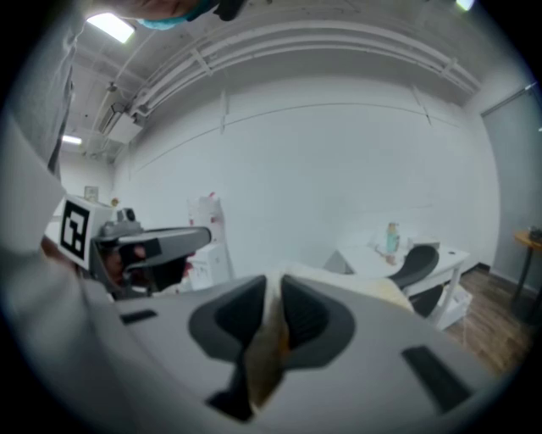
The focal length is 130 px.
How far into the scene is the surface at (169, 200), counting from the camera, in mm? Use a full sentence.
The range from the camera to the surface at (169, 200) is 1502 millimeters.
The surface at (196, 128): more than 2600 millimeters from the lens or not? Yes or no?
No.
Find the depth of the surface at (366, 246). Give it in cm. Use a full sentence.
In this image, the depth of the surface at (366, 246) is roughly 99.0 centimeters.
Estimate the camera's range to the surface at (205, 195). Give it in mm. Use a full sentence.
Measured from the camera, the surface at (205, 195) is 1343 millimeters away.
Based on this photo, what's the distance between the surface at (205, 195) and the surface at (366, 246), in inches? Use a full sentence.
The distance separating the surface at (205, 195) and the surface at (366, 246) is roughly 68.2 inches.
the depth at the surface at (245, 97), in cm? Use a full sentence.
In this image, the depth of the surface at (245, 97) is roughly 121.2 centimeters.
